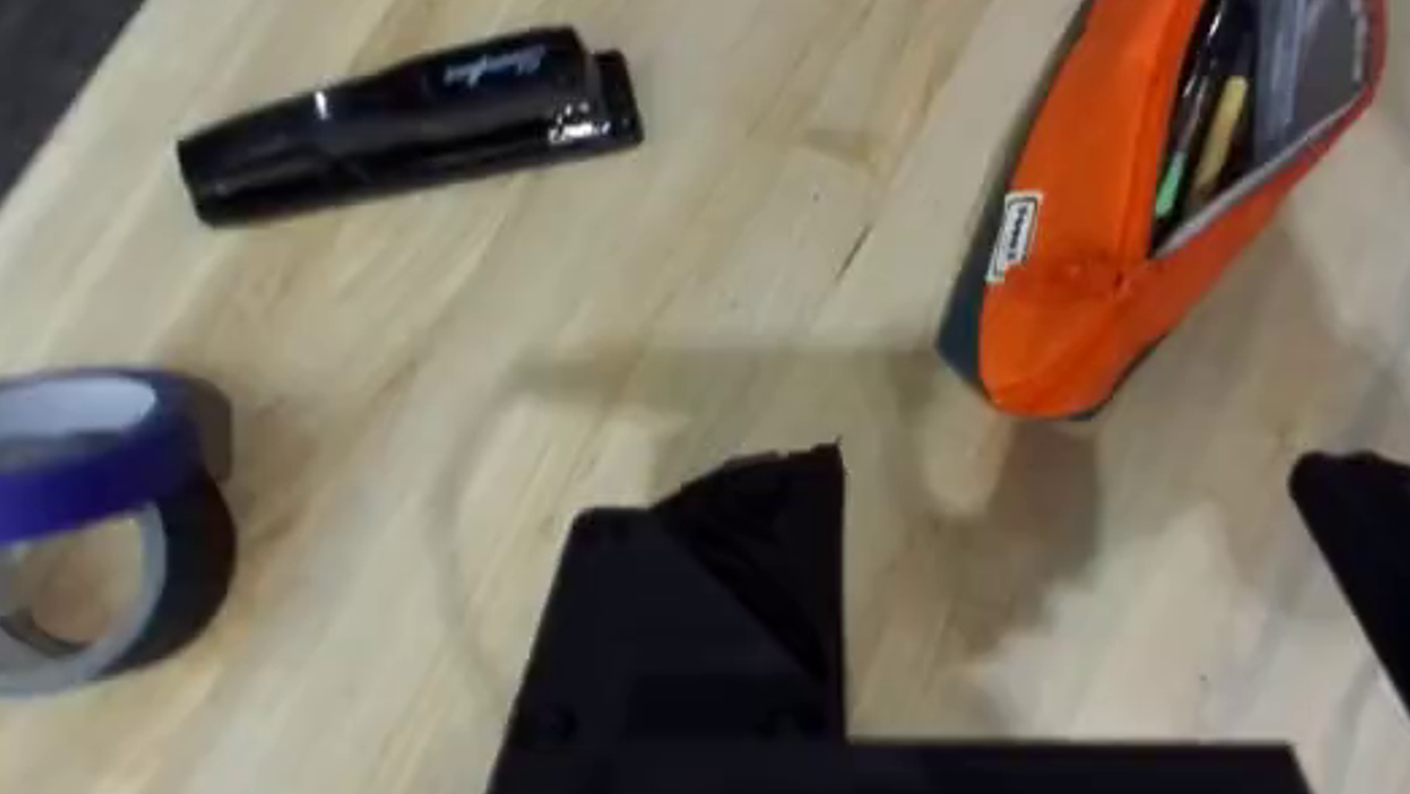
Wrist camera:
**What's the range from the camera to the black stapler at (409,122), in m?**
About 0.374 m

